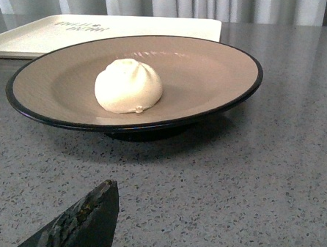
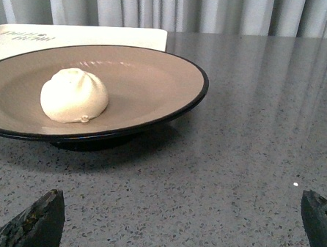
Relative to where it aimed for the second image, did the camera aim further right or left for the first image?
left
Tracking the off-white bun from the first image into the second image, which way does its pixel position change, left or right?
left
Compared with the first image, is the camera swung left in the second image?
no
